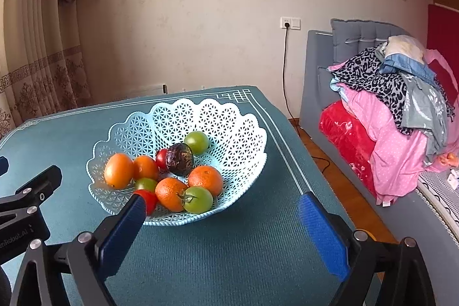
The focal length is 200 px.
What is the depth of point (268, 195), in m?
0.227
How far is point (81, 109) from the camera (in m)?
0.461
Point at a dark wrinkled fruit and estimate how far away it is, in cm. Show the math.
Pixel: (178, 158)
Edges: (165, 159), (193, 159)
Size in pixels = 193 - 165 = 28 px
Physical size ≈ 3.4 cm
Distance from the camera = focal length × physical size / size in pixels = 200 × 3.4 / 28 = 24.3 cm
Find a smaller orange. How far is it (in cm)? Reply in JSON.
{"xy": [146, 168], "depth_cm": 22.3}
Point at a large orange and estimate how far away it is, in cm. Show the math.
Pixel: (207, 177)
Edges: (190, 172), (223, 185)
Size in pixels = √((223 - 190)² + (185 - 172)²) = 35 px
Physical size ≈ 3.7 cm
Distance from the camera = focal length × physical size / size in pixels = 200 × 3.7 / 35 = 21.1 cm
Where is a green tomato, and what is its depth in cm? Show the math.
Pixel: (198, 199)
Edges: (184, 200), (213, 200)
Size in pixels = 213 - 184 = 29 px
Physical size ≈ 2.7 cm
Distance from the camera = focal length × physical size / size in pixels = 200 × 2.7 / 29 = 18.6 cm
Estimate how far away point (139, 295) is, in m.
0.126
